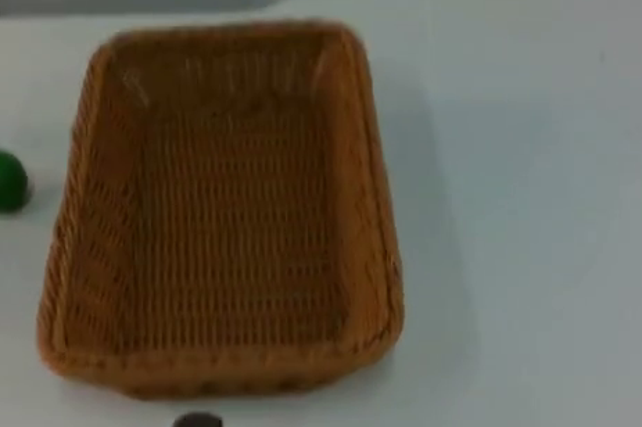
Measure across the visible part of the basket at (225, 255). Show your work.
True span ≈ 19.7 cm
Opposite edges: (58, 217), (389, 202)
Span in pixels = √((389 − 58)² + (217 − 202)²) = 331 px
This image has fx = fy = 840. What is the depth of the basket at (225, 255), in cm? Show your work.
Distance from the camera = focal length × true span ÷ span in pixels = 840 × 19.7 ÷ 331 = 50.0 cm
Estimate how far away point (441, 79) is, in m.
0.667
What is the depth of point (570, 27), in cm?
69.9
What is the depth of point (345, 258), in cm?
52.6
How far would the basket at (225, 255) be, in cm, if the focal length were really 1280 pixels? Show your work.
Distance from the camera = focal length × true span ÷ span in pixels = 1280 × 19.7 ÷ 331 = 76.2 cm
